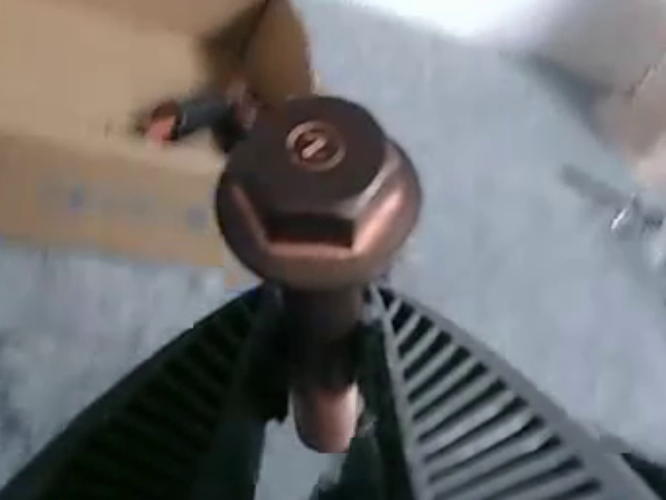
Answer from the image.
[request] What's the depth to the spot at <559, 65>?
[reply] Roughly 0.707 meters from the viewpoint.
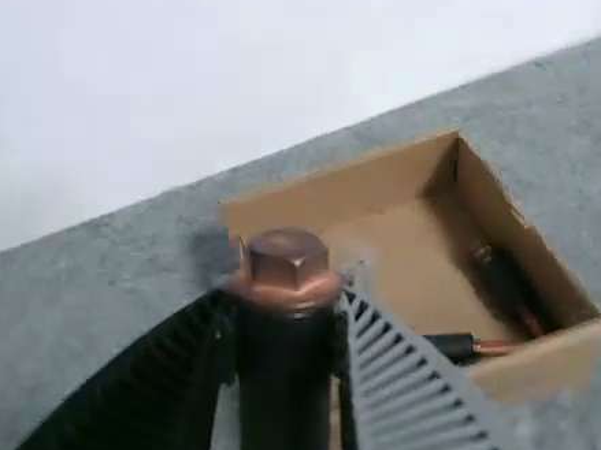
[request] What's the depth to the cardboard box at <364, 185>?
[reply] Roughly 0.392 meters from the viewpoint.
